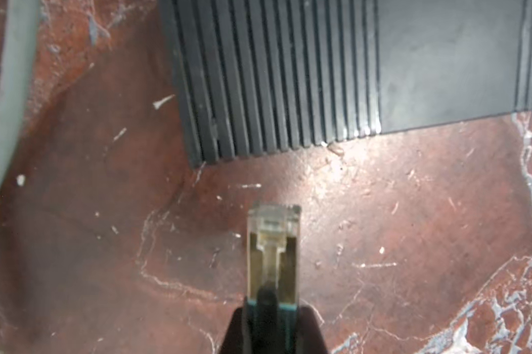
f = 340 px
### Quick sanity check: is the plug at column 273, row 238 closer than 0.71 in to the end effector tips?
no

